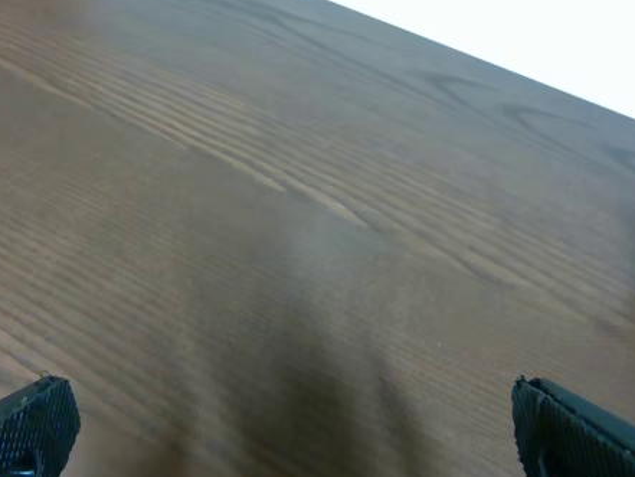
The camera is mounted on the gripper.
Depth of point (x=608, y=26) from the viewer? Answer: 19.8 inches
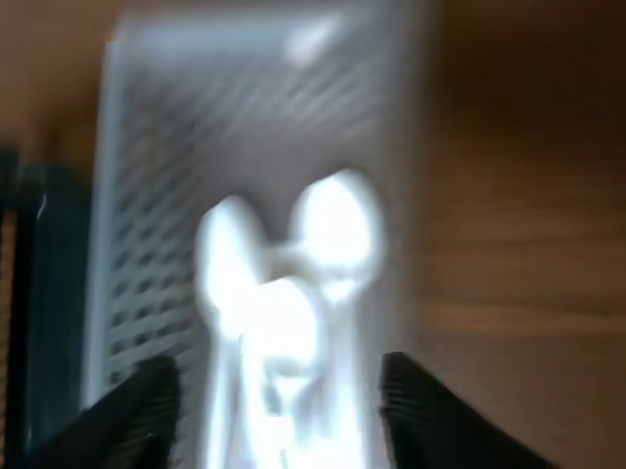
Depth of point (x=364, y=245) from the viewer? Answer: 9.2 inches
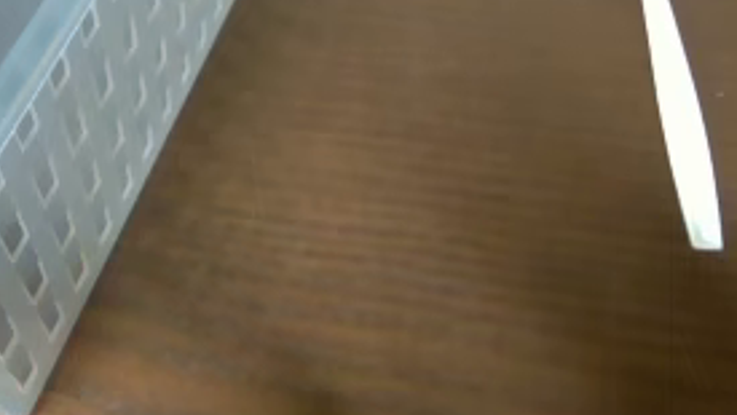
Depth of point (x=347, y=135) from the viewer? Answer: 9.8 inches
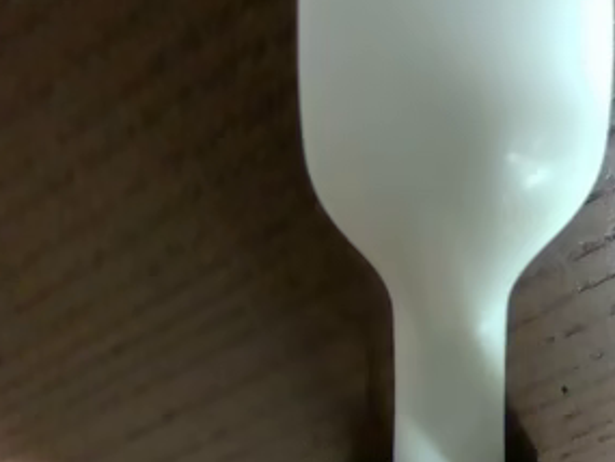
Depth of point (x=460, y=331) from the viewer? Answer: 3.0 inches
